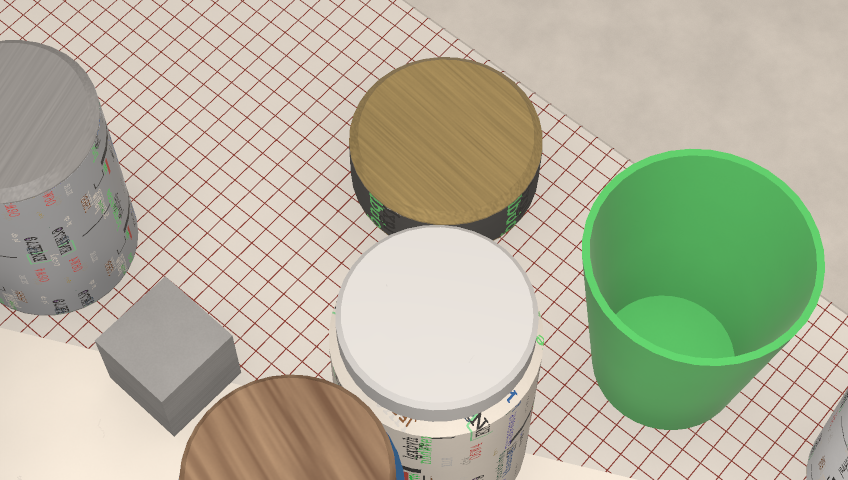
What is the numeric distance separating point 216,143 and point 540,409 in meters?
0.194

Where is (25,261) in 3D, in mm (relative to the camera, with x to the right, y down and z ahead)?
(-161, 9, 670)

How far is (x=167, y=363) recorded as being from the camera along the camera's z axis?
669 mm

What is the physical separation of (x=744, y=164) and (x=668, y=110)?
0.987 meters

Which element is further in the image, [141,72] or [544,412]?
[141,72]

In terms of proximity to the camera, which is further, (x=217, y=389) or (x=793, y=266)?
(x=217, y=389)

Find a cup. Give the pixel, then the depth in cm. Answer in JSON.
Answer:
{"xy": [694, 282], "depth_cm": 71.1}

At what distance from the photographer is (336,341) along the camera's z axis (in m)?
0.595

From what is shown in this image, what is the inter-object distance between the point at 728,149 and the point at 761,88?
0.079 m

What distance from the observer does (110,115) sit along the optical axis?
76.8 centimetres

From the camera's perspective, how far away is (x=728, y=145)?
1.599m

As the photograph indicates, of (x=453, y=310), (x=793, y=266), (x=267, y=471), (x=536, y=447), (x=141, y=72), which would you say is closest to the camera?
(x=267, y=471)

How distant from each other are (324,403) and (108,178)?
0.165 m

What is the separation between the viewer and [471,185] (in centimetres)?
71.2

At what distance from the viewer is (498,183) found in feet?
2.339

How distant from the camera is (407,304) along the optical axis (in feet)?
1.911

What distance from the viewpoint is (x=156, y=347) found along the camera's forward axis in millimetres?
672

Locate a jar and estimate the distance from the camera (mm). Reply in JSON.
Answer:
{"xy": [442, 350], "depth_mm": 575}

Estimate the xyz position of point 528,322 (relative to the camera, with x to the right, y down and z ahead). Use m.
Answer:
(0.036, 0.029, 0.580)
